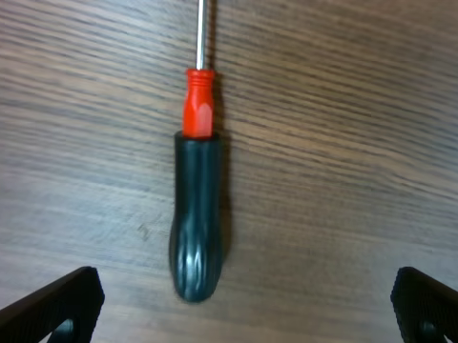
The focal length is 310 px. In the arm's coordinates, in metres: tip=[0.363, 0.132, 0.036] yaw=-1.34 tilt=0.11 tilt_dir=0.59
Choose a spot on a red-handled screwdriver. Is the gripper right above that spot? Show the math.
Red-handled screwdriver: pixel (195, 248)
Where the gripper would land: (252, 210)
Offset right in the picture ≈ -0.023 m
Offset up in the picture ≈ -0.008 m
Picture right, in the arm's axes = (cos(yaw), sin(yaw)) = (cos(-1.34), sin(-1.34)) = (0.229, -0.973)
Picture up, in the arm's axes = (-sin(yaw), cos(yaw)) = (0.973, 0.229)
Move = offset right × picture right + offset up × picture up = -0.023 × (0.229, -0.973) + (-0.008) × (0.973, 0.229) = (-0.013, 0.021) m
Target = tip + move = (0.363, 0.132) + (-0.013, 0.021) = (0.350, 0.153) m
Length of the move = √((-0.013)² + 0.021²) = 0.025 m
Lined up (within 0.02 m)? 0.025 ≥ 0.02, so no
